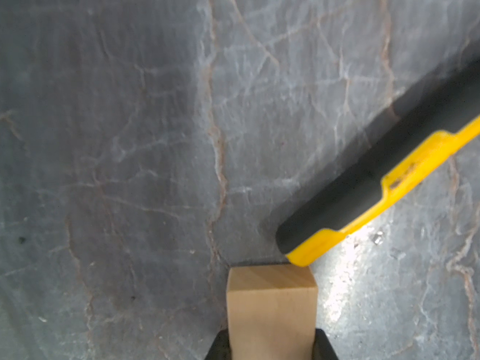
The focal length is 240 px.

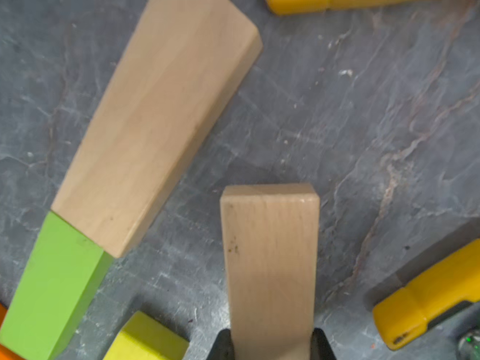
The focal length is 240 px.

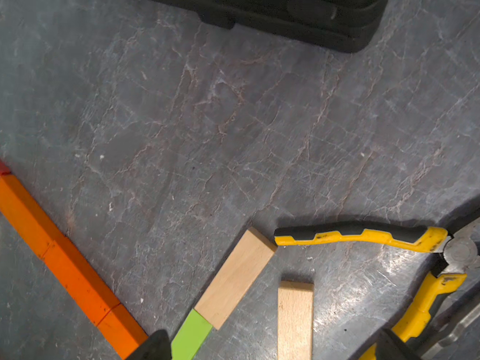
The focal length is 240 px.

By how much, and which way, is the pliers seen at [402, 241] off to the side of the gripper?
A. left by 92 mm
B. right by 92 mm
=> B
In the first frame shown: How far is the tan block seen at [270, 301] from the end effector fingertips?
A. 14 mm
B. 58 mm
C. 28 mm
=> C
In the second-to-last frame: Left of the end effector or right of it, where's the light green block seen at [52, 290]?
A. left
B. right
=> A
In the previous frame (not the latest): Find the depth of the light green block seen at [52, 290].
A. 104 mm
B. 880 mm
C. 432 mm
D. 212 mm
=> A
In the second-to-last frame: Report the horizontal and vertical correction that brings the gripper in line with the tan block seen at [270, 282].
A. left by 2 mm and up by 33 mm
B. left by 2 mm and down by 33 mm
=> A
